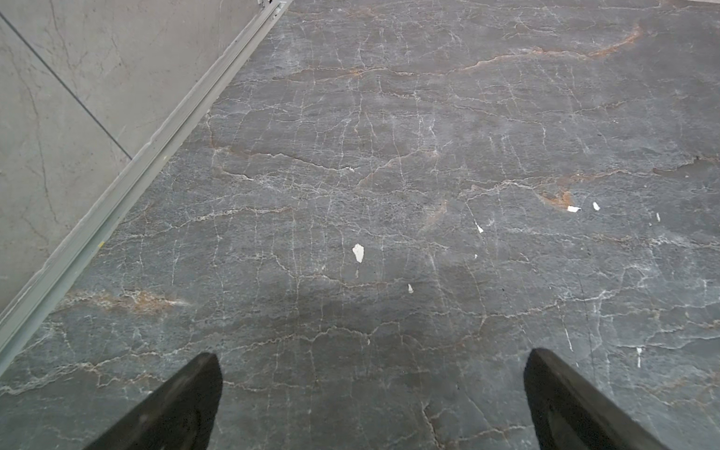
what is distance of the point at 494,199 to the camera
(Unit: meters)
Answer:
about 0.189 m
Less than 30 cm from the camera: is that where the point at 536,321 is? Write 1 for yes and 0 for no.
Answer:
1
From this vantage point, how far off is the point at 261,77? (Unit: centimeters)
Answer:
about 26.5 cm
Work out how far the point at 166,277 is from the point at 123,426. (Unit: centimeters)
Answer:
about 12.2 cm
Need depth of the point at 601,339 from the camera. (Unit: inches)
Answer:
about 5.9 in
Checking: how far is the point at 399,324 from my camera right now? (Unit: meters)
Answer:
about 0.160 m
